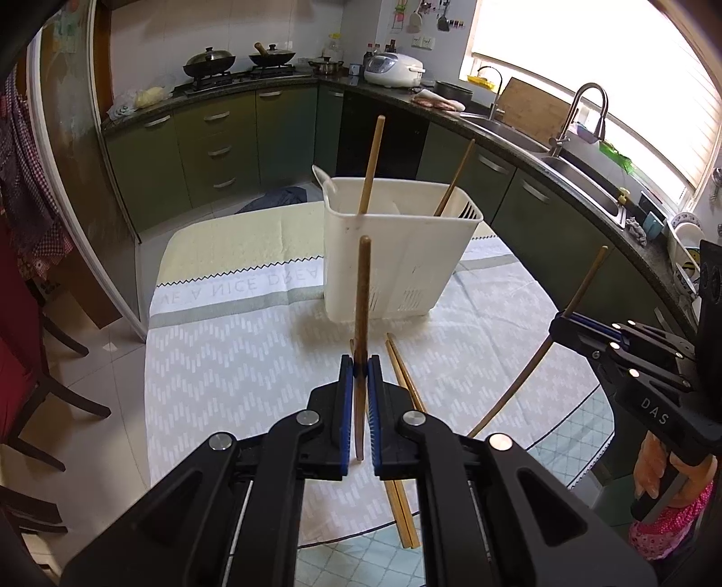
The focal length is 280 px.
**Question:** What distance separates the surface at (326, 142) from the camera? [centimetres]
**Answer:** 154.2 cm.

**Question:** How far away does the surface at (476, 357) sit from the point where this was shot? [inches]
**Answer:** The camera is 12.7 in from the surface at (476, 357).

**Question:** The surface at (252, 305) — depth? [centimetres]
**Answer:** Its depth is about 33.4 cm.

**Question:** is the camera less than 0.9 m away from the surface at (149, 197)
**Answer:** no

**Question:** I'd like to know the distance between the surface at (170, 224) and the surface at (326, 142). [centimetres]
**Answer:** It's about 110.9 cm.

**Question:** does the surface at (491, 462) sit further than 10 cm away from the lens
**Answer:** no

